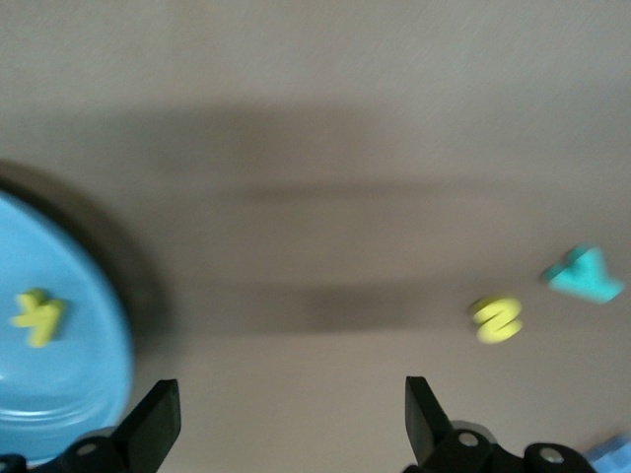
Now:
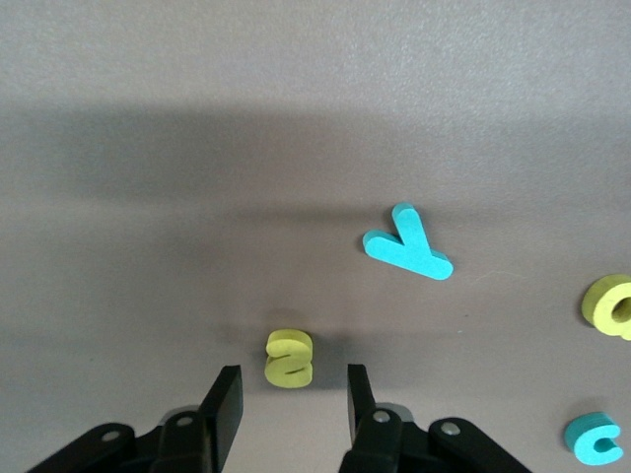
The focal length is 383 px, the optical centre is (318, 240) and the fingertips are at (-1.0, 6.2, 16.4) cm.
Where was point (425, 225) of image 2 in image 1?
[605, 259]
